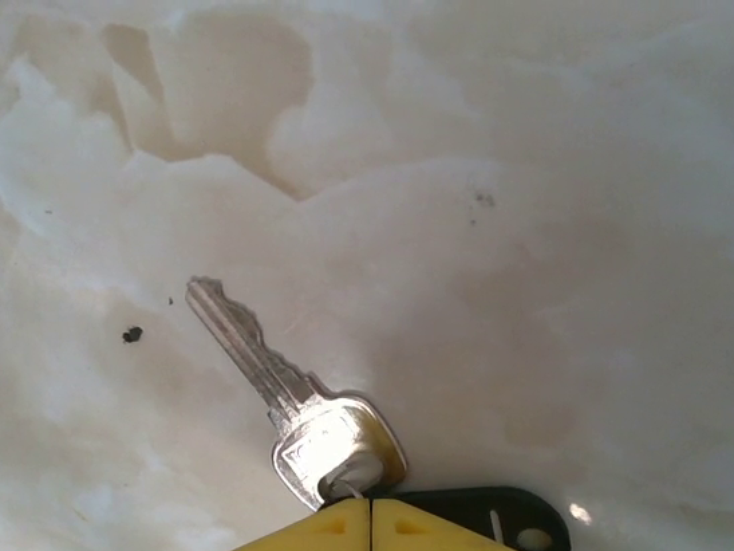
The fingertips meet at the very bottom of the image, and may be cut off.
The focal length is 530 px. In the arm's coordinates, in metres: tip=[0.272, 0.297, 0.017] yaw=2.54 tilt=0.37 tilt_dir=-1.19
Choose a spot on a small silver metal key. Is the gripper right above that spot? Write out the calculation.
Small silver metal key: at (292, 402)
Where the gripper would land: (385, 503)
Offset right in the image ≈ -0.019 m
Offset up in the image ≈ 0.019 m
Image right, in the arm's axes = (cos(yaw), sin(yaw)) = (cos(2.54), sin(2.54)) = (-0.824, 0.566)
Image up, in the arm's axes = (-sin(yaw), cos(yaw)) = (-0.566, -0.824)
Move = offset right * image right + offset up * image up = -0.019 * (-0.824, 0.566) + 0.019 * (-0.566, -0.824) = (0.005, -0.026) m
New position = tip + move = (0.272, 0.297) + (0.005, -0.026) = (0.277, 0.271) m
Length of the move = sqrt(0.005^2 + (-0.026)^2) = 0.026 m
Lined up (within 0.02 m)? 0.026 >= 0.02, so no
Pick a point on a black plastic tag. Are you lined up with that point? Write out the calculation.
Black plastic tag: at (510, 516)
Where the gripper would land: (385, 503)
Offset right in the image ≈ 0.023 m
Offset up in the image ≈ 0.004 m
Image right, in the arm's axes = (cos(yaw), sin(yaw)) = (cos(2.54), sin(2.54)) = (-0.824, 0.566)
Image up, in the arm's axes = (-sin(yaw), cos(yaw)) = (-0.566, -0.824)
Move = offset right * image right + offset up * image up = 0.023 * (-0.824, 0.566) + 0.004 * (-0.566, -0.824) = (-0.021, 0.010) m
New position = tip + move = (0.272, 0.297) + (-0.021, 0.010) = (0.251, 0.307) m
Length of the move = sqrt((-0.021)^2 + 0.010^2) = 0.023 m
Lined up (within 0.02 m)? 0.023 >= 0.02, so no
